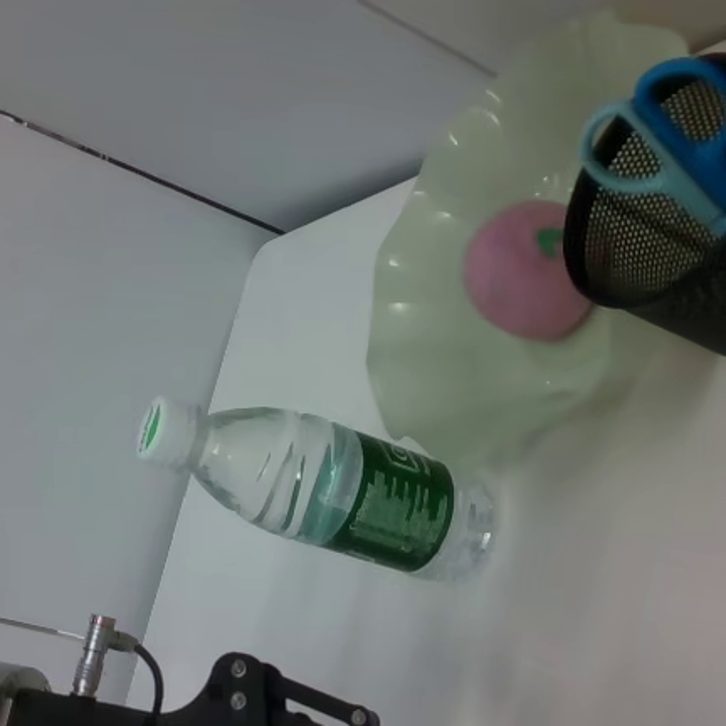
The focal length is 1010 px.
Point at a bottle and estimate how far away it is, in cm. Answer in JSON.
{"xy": [326, 486], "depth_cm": 46.0}
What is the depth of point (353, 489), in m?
0.46
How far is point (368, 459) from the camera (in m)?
0.47
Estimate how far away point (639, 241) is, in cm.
36.1
